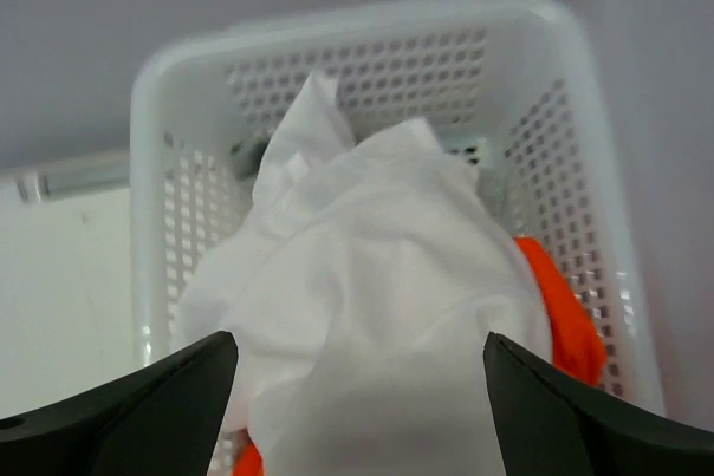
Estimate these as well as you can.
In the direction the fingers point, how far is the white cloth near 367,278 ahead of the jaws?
7.1cm.
